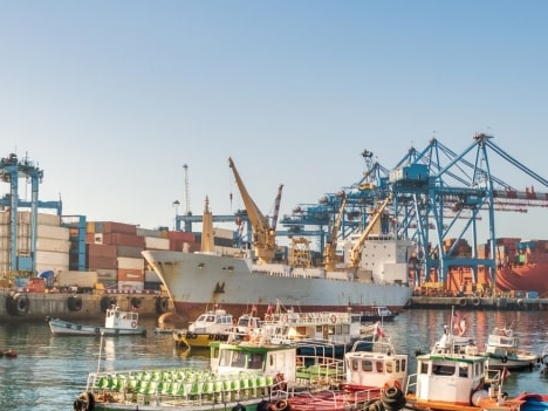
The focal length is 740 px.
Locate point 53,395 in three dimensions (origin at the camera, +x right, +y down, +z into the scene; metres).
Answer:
(-12.66, 11.05, 43.79)

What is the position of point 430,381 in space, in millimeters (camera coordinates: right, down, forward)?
(6716, 7560, 30880)

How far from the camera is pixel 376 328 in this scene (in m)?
56.3

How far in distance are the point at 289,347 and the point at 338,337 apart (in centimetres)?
1994

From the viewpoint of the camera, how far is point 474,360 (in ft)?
102

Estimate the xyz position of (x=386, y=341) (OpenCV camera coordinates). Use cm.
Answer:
(676, 814, 4332)

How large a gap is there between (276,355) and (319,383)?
283cm

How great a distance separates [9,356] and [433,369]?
1680 inches

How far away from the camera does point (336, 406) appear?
31.3 metres

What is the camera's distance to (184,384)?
3010cm

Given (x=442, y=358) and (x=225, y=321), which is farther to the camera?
(x=225, y=321)

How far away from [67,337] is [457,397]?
5892 centimetres

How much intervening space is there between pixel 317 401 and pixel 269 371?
320 cm

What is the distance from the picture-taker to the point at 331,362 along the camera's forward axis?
1771 inches

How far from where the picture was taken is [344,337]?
2182 inches

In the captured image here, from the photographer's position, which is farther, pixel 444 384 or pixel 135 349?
pixel 135 349

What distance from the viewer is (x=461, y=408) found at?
97.1ft

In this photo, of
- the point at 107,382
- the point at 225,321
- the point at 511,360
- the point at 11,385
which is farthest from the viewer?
the point at 225,321

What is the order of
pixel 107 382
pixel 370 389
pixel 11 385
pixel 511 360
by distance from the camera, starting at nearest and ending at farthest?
pixel 107 382, pixel 370 389, pixel 11 385, pixel 511 360

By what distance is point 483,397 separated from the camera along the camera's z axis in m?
30.9

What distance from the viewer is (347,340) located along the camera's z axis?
55312mm

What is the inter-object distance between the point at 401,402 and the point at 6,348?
5135 centimetres

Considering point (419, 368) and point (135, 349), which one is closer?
point (419, 368)
